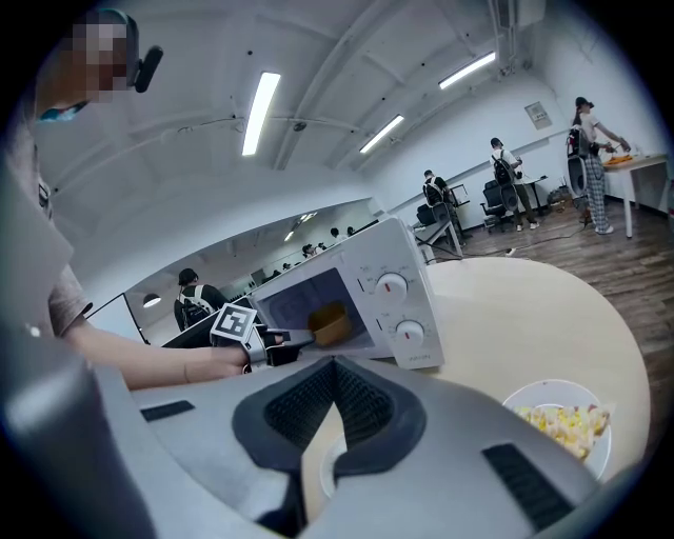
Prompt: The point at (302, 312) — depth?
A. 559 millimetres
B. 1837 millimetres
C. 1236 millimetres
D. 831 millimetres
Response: A. 559 millimetres

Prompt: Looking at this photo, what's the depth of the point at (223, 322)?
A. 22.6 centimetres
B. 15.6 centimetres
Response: A. 22.6 centimetres

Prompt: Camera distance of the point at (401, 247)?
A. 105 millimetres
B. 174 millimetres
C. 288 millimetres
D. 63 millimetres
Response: B. 174 millimetres

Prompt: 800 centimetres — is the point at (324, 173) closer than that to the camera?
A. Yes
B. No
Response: A. Yes

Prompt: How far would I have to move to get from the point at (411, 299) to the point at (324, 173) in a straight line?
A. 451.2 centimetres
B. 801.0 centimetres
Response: A. 451.2 centimetres

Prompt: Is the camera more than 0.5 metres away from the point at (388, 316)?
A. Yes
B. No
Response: B. No

